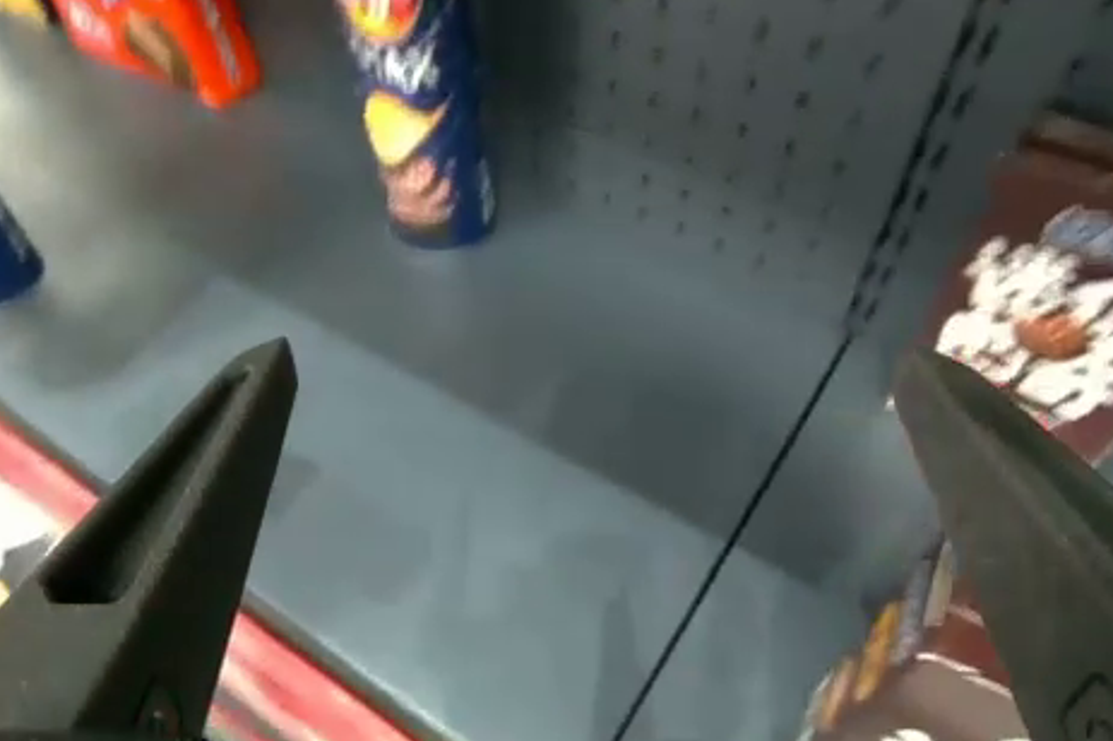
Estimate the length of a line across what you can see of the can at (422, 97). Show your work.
Physical size: about 5.9 cm
Opposite edges: (363, 108), (479, 88)
Size in the image = sqrt((479 - 363)^2 + (108 - 88)^2) = 118 px
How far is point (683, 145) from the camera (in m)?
0.402
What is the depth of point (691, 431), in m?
0.379
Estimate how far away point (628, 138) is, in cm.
42.1
